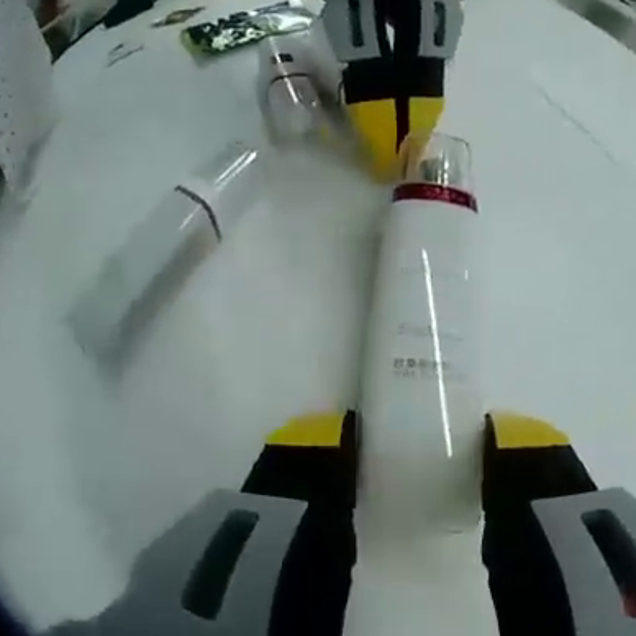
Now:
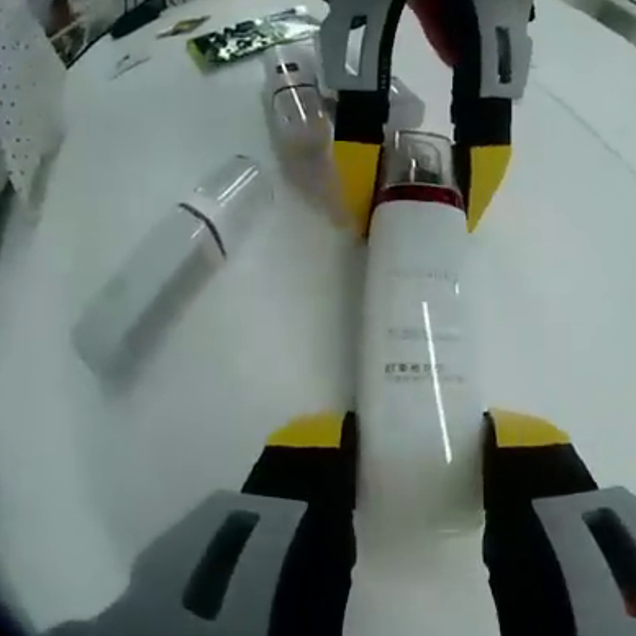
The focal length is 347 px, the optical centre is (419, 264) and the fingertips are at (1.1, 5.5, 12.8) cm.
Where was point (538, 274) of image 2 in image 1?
[525, 264]
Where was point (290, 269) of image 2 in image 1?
[286, 252]
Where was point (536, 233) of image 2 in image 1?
[523, 224]
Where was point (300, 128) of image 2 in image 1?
[295, 116]
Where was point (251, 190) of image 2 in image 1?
[247, 175]
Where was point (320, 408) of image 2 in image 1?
[320, 403]
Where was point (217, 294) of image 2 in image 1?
[212, 276]
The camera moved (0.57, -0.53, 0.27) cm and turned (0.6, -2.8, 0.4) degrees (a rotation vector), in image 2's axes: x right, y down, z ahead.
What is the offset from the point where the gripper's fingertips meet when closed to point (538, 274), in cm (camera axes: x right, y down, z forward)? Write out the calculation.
Match in image 1: (525, 264)
Lens distortion: too large to triangulate
Depth ~ 17.9 cm
Right of the camera ~ 6.4 cm
Down from the camera ~ 0.5 cm
Offset = (right, down, depth) - fingertips = (6.4, 0.5, 17.9) - (1.1, 5.5, 12.8) = (5.3, -5.0, 5.1) cm
Between the fingers? no
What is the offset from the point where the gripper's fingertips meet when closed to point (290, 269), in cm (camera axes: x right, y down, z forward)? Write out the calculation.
Match in image 1: (286, 252)
Lens distortion: too large to triangulate
Depth ~ 15.6 cm
Right of the camera ~ -6.0 cm
Down from the camera ~ 0.2 cm
Offset = (right, down, depth) - fingertips = (-6.0, 0.2, 15.6) - (1.1, 5.5, 12.8) = (-7.1, -5.3, 2.8) cm
Between the fingers? no
